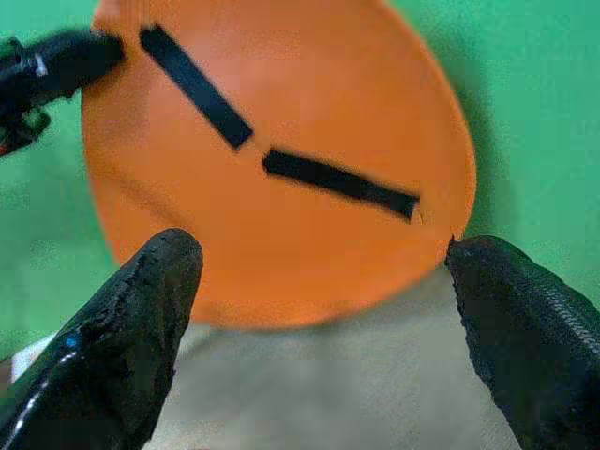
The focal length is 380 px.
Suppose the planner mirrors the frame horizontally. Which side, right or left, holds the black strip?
Right
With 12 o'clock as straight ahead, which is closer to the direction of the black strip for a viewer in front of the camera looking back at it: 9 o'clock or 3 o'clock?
3 o'clock
